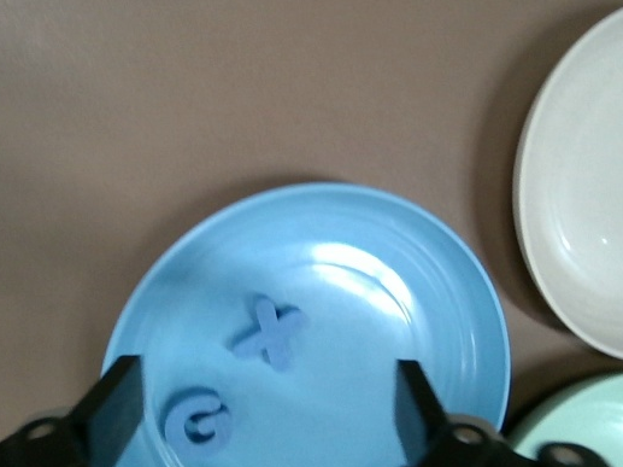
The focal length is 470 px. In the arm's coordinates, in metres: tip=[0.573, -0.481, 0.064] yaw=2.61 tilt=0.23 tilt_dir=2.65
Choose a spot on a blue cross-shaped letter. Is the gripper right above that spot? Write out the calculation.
Blue cross-shaped letter: at (277, 326)
Spot straight below the gripper: (249, 331)
Offset right in the picture ≈ 0.013 m
Offset up in the picture ≈ 0.002 m
Picture right, in the arm's axes = (cos(yaw), sin(yaw)) = (cos(2.61), sin(2.61)) = (-0.862, 0.507)
Picture up, in the arm's axes = (-sin(yaw), cos(yaw)) = (-0.507, -0.862)
Move = offset right * picture right + offset up * picture up = 0.013 * (-0.862, 0.507) + 0.002 * (-0.507, -0.862) = (-0.012, 0.005) m
New position = tip + move = (0.573, -0.481) + (-0.012, 0.005) = (0.561, -0.476) m
Distance to move = sqrt((-0.012)^2 + 0.005^2) = 0.013 m
Lined up (within 0.02 m)? 0.013 < 0.02, so yes
